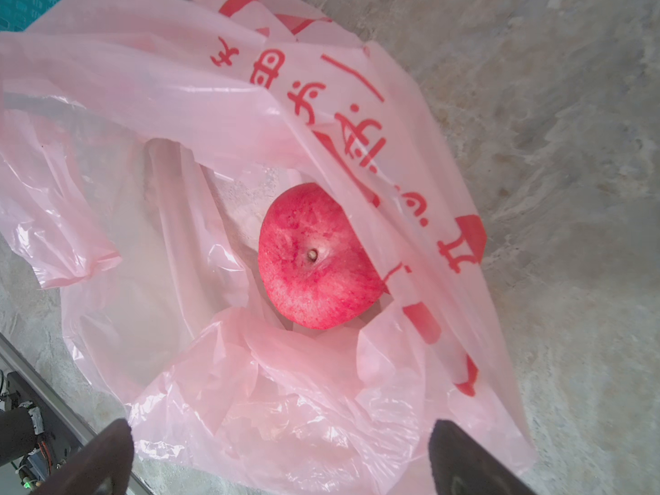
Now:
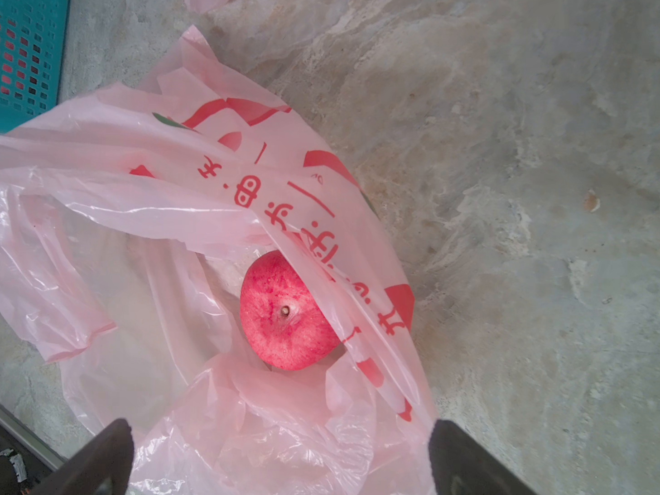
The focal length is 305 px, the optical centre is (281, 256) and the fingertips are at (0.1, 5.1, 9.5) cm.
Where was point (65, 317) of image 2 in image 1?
[60, 230]
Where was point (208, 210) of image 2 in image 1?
[213, 89]
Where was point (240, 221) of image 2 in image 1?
[256, 113]
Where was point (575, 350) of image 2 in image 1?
out of view
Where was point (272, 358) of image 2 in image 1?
[293, 310]
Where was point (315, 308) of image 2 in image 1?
[351, 247]
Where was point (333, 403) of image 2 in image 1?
[366, 372]
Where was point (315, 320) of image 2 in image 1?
[349, 263]
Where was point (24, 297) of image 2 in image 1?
[16, 200]
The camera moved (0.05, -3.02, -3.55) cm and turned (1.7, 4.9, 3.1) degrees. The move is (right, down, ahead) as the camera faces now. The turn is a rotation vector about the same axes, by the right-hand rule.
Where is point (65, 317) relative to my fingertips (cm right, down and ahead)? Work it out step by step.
In image 1: (60, 230)
Lens distortion: small, but non-square pixels can throw off triangulation
Depth ~ 19.2 cm
Right of the camera ~ -13.6 cm
Down from the camera ~ 3.5 cm
From the fingertips = (right, down, depth) - fingertips = (-13.6, 3.5, 19.2) - (0.1, 5.1, 9.5) = (-13.7, -1.6, 9.7) cm
Would the fingertips close on that exact spot? no
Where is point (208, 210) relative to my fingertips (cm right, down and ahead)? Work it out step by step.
In image 1: (213, 89)
Lens distortion: small
Corrected for the turn = (213, 89) rotated by (-1.7, -4.9, -3.1) degrees = (177, 101)
Shift in y = 101 - 210 = -109 px
Pixels from centre = 101 - 256 = -155 px
Depth = (focal length * move down - pixels from centre * move ahead) / shift = (305 * (-3.02) - (-155) * (-3.55)) / (-109) = (-921.1 - 550.25) / (-109) = -1471.35 / (-109) = 13.5 cm
Right of the camera = (x - centre x) * depth / focal length = (208 - 281) * 13.5 / 305 = -3.2 cm
Down from the camera = (y - centre y) * depth / focal length = (210 - 256) * 13.5 / 305 = -2.0 cm
From the fingertips = (right, down, depth) - fingertips = (-3.2, -2.0, 13.5) - (0.1, 5.1, 9.5) = (-3.3, -7.1, 4.0) cm
Would the fingertips close on that exact spot? no
